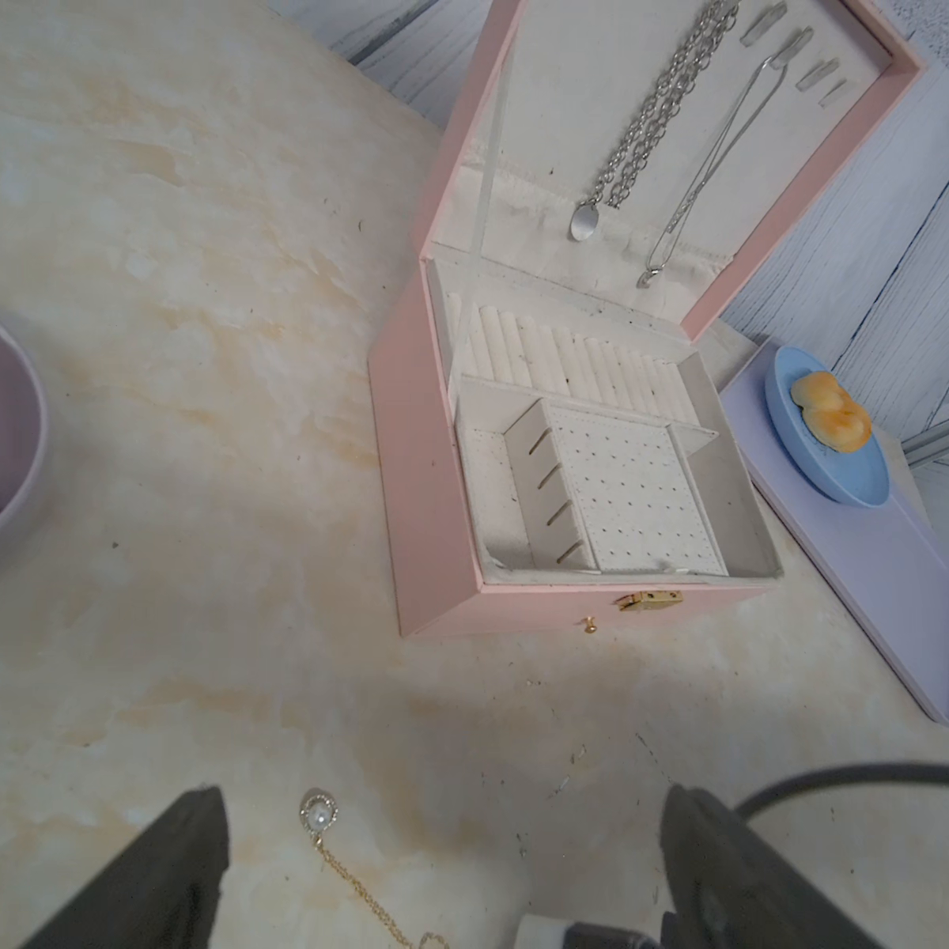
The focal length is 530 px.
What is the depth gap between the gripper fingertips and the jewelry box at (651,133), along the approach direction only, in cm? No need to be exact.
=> 27
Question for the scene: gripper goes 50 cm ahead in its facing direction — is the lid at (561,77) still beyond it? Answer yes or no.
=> no
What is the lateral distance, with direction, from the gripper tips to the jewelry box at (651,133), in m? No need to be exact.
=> 0.12 to the right
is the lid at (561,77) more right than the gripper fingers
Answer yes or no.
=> yes
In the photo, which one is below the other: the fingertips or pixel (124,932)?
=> pixel (124,932)
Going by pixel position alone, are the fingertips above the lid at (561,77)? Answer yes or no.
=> no
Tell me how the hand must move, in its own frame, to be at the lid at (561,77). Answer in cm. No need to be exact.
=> 6 to the right; 14 up; 24 forward
